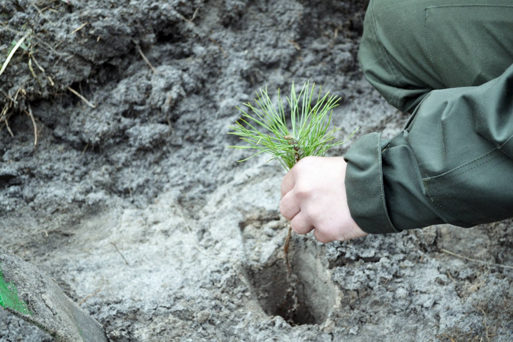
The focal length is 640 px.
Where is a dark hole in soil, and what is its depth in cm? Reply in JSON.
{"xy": [295, 285], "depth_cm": 72.4}
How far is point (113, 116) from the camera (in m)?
0.79
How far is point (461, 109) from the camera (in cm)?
52.2
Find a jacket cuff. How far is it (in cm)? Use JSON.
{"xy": [366, 185], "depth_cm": 55.0}
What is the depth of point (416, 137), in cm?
54.0
